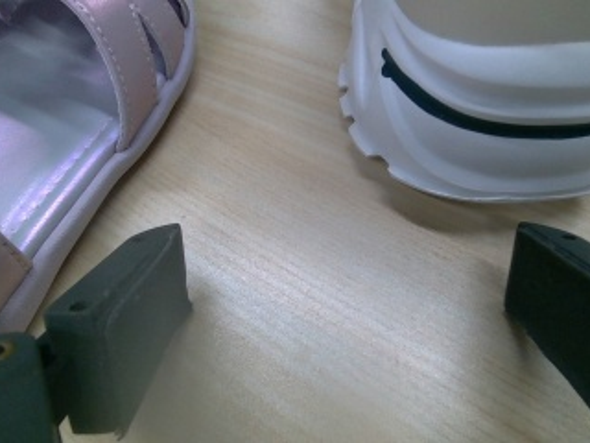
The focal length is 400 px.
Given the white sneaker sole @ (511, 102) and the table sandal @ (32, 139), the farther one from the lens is the table sandal.
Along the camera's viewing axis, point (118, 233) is 11.5 centimetres out.
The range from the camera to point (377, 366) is 9.5 centimetres.
